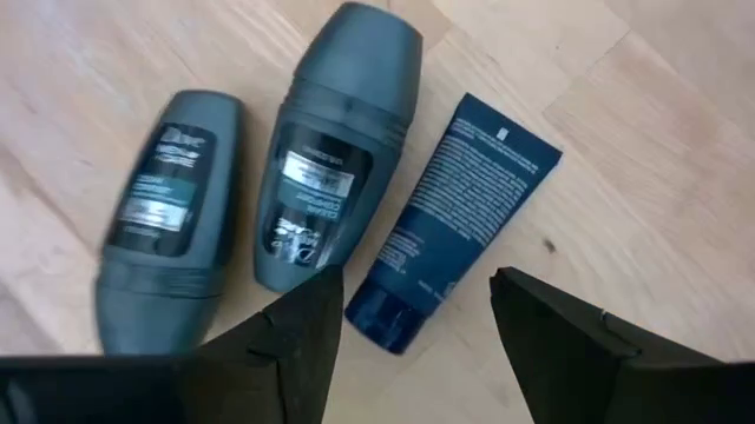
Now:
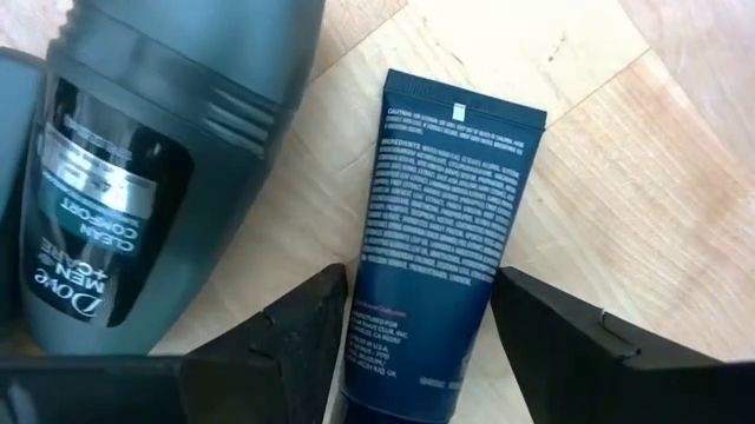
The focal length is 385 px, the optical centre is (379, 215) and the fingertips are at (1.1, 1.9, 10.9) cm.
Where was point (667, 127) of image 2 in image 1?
[651, 83]
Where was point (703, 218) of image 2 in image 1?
[690, 145]
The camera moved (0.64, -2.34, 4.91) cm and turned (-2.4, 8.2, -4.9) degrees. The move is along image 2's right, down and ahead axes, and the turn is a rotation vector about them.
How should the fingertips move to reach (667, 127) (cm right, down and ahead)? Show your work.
Match in image 1: (651, 83)
Lens distortion: small
Without the rotation = (651, 83) rotated by (2.4, -8.2, 4.9) degrees = (588, 97)
Shift in x = 588 - 667 = -79 px
Pixels from centre = 588 - 379 = 209 px
Depth = (focal length × move right - pixels from centre × move ahead) / shift = (385 × 0.64 - 209 × 4.91) / (-79) = (246.4 - 1026.19) / (-79) = -779.79 / (-79) = 9.9 cm
Right of the camera = (x - centre x) × depth / focal length = (667 - 379) × 9.9 / 385 = 7.4 cm
Down from the camera = (y - centre y) × depth / focal length = (127 - 215) × 9.9 / 385 = -2.3 cm
Offset = (right, down, depth) - fingertips = (7.4, -2.3, 9.9) - (1.1, 1.9, 10.9) = (6.3, -4.2, -1.0) cm
Between the fingers? no
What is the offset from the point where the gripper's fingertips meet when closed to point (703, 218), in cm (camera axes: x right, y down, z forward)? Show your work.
Match in image 1: (690, 145)
Lens distortion: small
Without the rotation = (690, 145) rotated by (2.4, -8.2, 4.9) degrees = (614, 158)
Shift in x = 614 - 703 = -89 px
Pixels from centre = 614 - 379 = 235 px
Depth = (focal length × move right - pixels from centre × move ahead) / shift = (385 × 0.64 - 235 × 4.91) / (-89) = (246.4 - 1153.85) / (-89) = -907.45 / (-89) = 10.2 cm
Right of the camera = (x - centre x) × depth / focal length = (703 - 379) × 10.2 / 385 = 8.6 cm
Down from the camera = (y - centre y) × depth / focal length = (218 - 215) × 10.2 / 385 = 0.1 cm
Offset = (right, down, depth) - fingertips = (8.6, 0.1, 10.2) - (1.1, 1.9, 10.9) = (7.5, -1.8, -0.7) cm
Between the fingers? no
